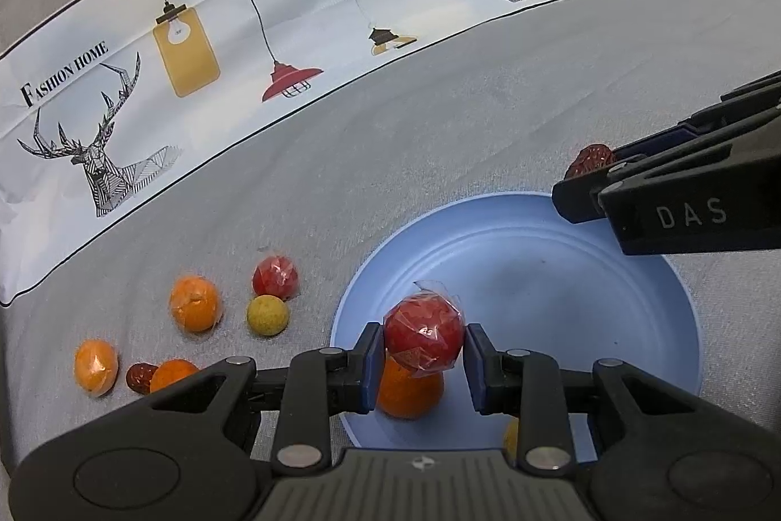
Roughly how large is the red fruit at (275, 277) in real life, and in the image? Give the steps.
Real size: about 2.6 cm
Endpoints: (273, 295), (279, 255)
Size in the image = sqrt((279 - 273)^2 + (295 - 255)^2) = 40 px
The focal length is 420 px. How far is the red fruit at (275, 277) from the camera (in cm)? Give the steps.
Depth = focal length * real size / size in the image = 420 * 2.6 / 40 = 27.3 cm
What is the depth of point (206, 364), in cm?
24.0
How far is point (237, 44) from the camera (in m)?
0.44
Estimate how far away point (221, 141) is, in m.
0.41
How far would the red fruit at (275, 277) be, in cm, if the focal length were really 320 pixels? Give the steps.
Depth = focal length * real size / size in the image = 320 * 2.6 / 40 = 20.8 cm
